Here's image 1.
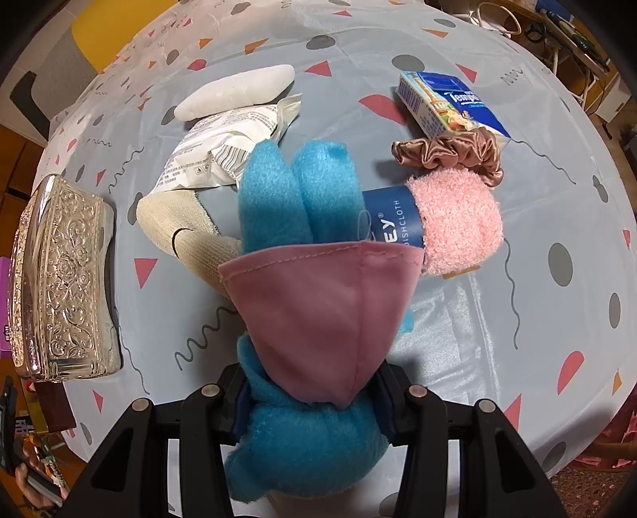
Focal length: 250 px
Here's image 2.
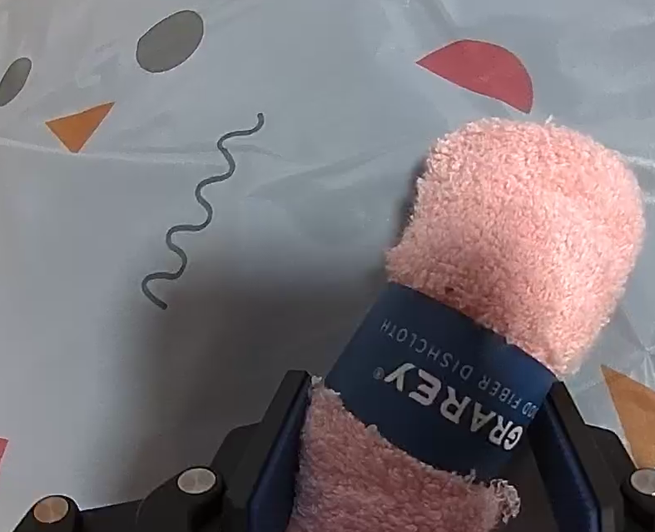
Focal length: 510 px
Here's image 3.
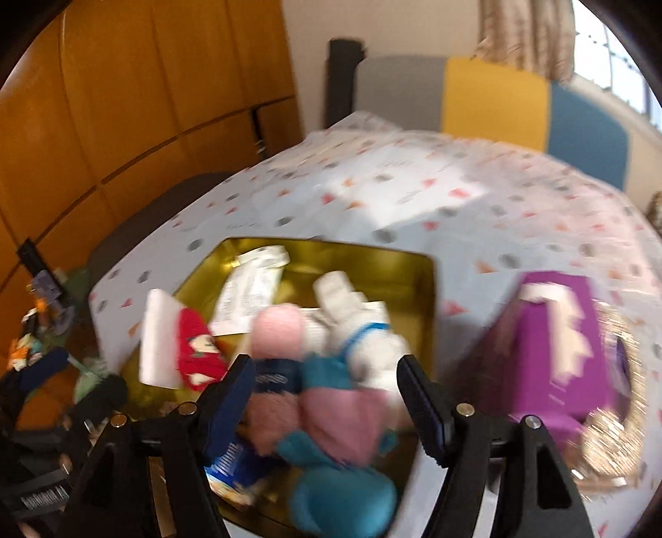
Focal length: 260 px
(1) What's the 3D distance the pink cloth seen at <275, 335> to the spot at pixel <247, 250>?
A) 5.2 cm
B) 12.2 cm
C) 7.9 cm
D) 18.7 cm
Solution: D)
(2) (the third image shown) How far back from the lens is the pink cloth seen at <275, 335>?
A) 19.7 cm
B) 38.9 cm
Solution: A)
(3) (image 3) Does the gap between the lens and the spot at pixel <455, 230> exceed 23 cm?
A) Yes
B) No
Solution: A)
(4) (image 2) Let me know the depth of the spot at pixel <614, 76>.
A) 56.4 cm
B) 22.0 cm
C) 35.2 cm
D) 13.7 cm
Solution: D)
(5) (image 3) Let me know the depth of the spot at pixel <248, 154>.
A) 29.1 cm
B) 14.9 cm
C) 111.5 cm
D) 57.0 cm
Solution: C)
